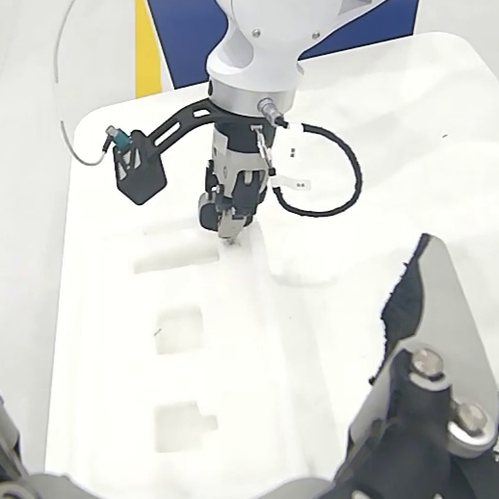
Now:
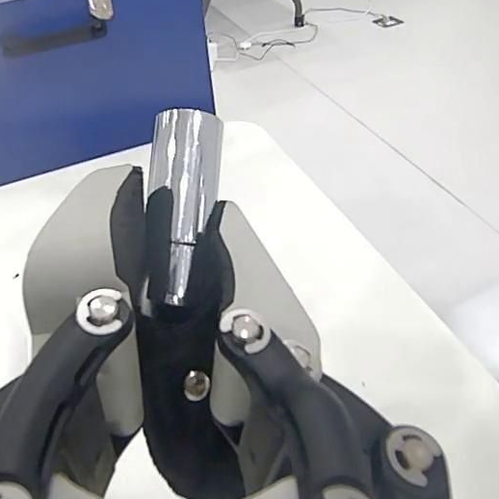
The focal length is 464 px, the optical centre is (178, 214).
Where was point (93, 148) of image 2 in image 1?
hidden
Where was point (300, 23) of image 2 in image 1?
out of view
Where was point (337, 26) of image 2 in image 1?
out of view
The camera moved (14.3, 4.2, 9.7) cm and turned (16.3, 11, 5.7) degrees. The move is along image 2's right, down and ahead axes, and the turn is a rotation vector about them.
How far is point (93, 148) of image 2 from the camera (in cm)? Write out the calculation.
Same point in image 1: hidden, so can't triangulate
Depth ≈ 71.6 cm
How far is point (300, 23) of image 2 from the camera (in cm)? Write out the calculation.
Same point in image 1: out of view, so can't triangulate
Depth ≈ 257.5 cm
